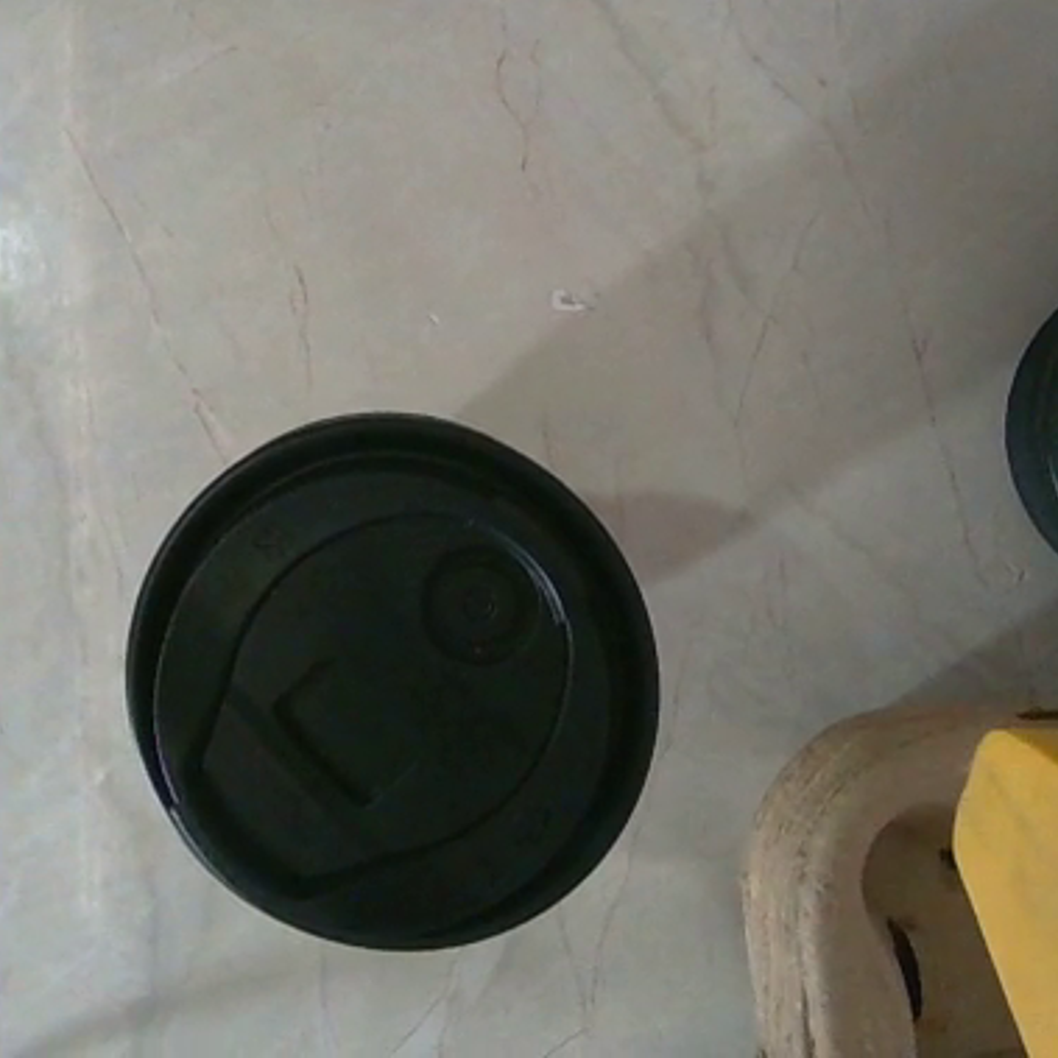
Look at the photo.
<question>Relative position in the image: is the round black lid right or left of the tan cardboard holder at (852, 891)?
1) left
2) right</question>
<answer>1) left</answer>
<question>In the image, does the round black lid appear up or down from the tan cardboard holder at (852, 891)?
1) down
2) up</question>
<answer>2) up</answer>
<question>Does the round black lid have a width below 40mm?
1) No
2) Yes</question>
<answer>1) No</answer>
